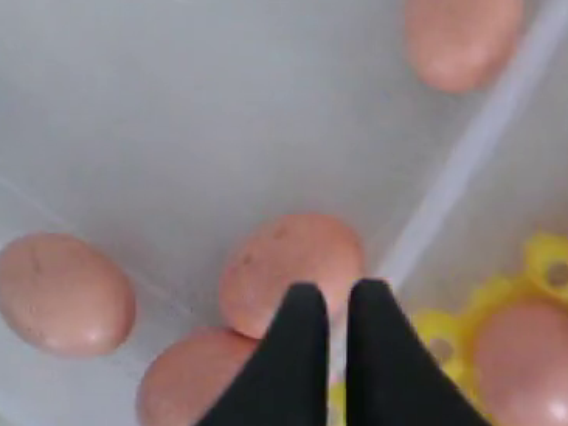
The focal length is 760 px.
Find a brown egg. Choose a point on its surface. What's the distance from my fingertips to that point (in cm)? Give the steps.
Where the fingertips would meet: pixel (337, 336), depth ≈ 12.0 cm
Brown egg: pixel (61, 293), depth ≈ 27.6 cm
Ahead = object depth − fingertip depth = 27.6 − 12.0 = 15.6 cm
Right of the fingertips ≈ -9.9 cm
Down from the fingertips ≈ 2.5 cm
Straight-line distance = √(ahead² + right² + down²) = √(15.6² + (-9.9)² + 2.5²) = 18.6 cm
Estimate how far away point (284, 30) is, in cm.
31.8
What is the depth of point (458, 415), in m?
0.082
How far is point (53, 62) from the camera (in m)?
0.330
